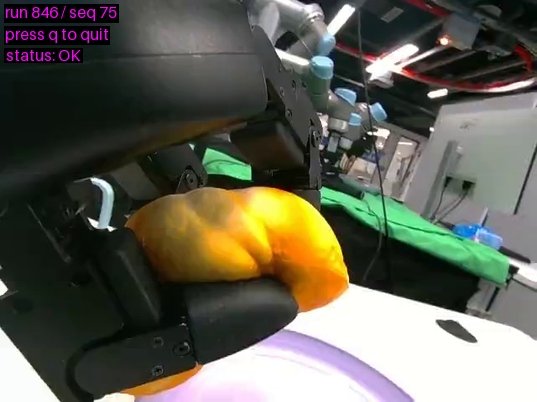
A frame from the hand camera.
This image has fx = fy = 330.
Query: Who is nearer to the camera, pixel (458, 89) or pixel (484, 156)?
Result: Pixel (484, 156)
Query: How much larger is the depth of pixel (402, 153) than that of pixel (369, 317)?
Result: 374.0 centimeters
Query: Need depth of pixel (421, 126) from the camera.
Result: 487.6 centimeters
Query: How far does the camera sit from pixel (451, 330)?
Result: 46.8 centimeters
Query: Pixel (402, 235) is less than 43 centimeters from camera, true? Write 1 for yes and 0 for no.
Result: 0
